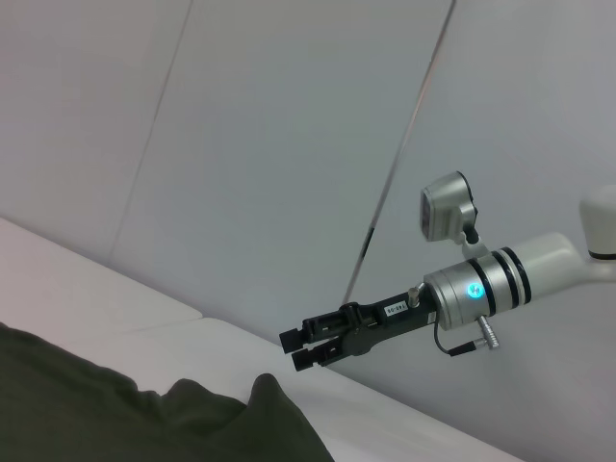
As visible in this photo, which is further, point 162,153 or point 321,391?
point 162,153

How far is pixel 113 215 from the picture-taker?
937 millimetres

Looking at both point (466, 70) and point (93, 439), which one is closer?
point (93, 439)

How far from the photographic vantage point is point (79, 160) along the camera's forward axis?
955 millimetres

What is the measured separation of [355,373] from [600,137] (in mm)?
426

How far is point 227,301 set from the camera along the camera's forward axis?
0.868 metres

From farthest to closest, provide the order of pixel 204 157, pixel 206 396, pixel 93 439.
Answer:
1. pixel 204 157
2. pixel 206 396
3. pixel 93 439

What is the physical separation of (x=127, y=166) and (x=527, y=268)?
637 millimetres

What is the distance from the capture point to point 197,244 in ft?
2.910

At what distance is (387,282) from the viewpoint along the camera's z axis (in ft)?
2.588

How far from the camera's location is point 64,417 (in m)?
0.435

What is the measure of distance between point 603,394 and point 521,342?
0.106m

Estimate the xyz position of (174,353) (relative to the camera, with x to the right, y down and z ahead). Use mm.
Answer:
(-142, 133, 659)

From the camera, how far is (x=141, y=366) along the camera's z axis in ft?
1.944

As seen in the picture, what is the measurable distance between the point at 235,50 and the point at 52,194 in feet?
1.270

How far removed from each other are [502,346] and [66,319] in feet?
1.701

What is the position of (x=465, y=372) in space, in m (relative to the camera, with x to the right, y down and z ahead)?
(0.209, 0.176, 0.752)

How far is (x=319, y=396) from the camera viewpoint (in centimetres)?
68.0

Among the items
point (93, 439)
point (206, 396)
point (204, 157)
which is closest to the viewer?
point (93, 439)

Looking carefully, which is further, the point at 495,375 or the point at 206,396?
the point at 495,375

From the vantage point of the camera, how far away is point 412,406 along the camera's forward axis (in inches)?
30.16

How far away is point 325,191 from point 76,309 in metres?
0.357

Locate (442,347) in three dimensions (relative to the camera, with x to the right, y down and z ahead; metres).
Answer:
(0.173, 0.139, 0.723)
